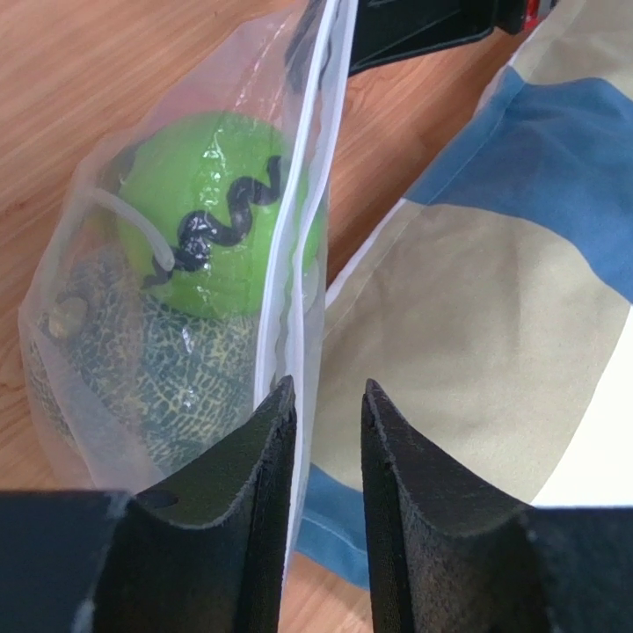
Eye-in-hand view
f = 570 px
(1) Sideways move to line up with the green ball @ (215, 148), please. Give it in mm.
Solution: 41 mm to the left
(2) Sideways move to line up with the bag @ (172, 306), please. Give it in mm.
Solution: 58 mm to the left
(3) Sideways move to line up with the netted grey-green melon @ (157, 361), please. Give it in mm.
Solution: 65 mm to the left
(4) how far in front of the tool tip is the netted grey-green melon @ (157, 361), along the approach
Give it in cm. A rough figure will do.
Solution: 4 cm
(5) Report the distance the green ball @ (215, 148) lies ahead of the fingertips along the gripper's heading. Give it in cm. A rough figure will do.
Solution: 9 cm
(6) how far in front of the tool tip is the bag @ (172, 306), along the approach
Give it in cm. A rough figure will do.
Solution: 6 cm
